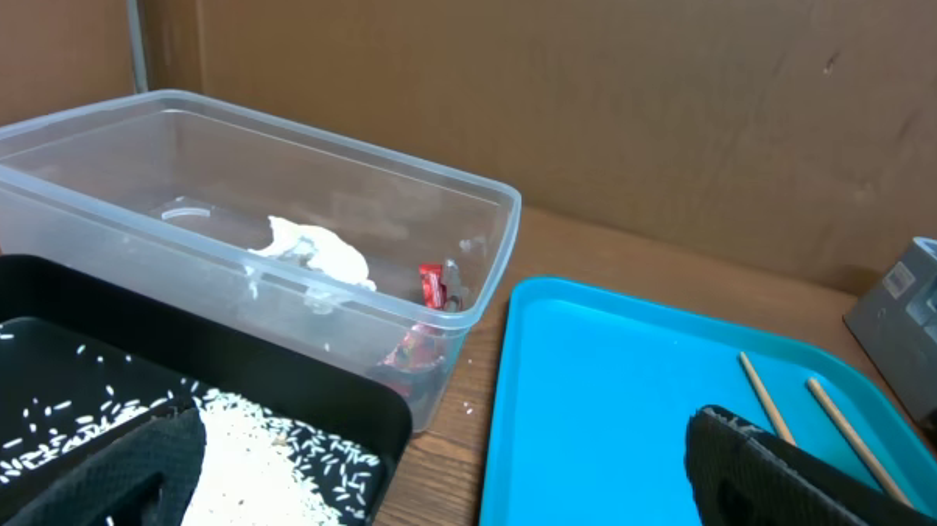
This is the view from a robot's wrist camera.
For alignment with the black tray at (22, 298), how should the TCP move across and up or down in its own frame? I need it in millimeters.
258mm left / 88mm down

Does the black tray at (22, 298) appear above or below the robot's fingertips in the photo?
Above

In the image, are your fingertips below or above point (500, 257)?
Below

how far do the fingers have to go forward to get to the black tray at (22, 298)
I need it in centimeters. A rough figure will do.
About 19cm

